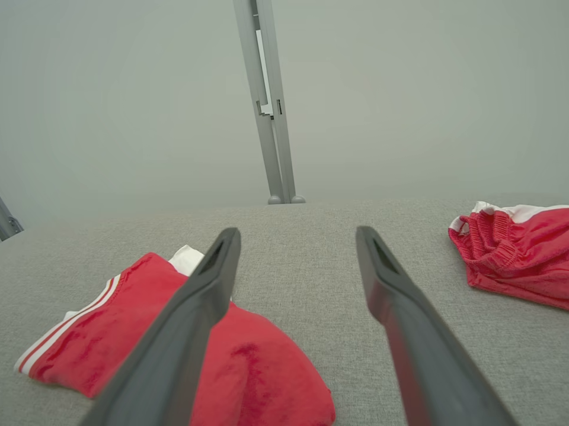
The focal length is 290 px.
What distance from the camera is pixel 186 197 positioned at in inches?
35.35

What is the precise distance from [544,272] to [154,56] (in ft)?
2.736

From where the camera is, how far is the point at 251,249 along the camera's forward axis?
1.300 ft

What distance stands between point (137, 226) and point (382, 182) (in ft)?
1.900

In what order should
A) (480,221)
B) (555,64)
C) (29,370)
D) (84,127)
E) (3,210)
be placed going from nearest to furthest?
(29,370)
(480,221)
(555,64)
(84,127)
(3,210)

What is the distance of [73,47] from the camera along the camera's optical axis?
0.722 metres

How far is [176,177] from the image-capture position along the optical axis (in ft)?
2.848

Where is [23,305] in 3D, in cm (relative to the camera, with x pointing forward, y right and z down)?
(36.7, -33.4, 11.8)

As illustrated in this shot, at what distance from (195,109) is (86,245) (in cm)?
43.6

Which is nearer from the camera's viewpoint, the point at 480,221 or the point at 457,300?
the point at 457,300

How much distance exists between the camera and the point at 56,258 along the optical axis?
45.6 cm

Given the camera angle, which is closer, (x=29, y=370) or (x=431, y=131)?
(x=29, y=370)

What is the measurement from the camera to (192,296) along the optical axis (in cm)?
7.9

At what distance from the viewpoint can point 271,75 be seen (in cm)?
68.2

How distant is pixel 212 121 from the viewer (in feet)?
2.512

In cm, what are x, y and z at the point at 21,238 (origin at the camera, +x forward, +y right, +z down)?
(56.4, -51.6, 4.9)

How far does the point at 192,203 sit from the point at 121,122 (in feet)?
0.960

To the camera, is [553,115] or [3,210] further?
[3,210]

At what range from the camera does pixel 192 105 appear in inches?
29.62

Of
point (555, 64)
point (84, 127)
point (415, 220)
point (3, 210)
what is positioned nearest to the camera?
point (415, 220)

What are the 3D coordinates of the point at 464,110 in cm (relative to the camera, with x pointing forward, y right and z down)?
(64.7, 40.5, -23.2)

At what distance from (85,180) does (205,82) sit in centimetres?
52.7

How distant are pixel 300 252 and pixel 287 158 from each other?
0.446 metres
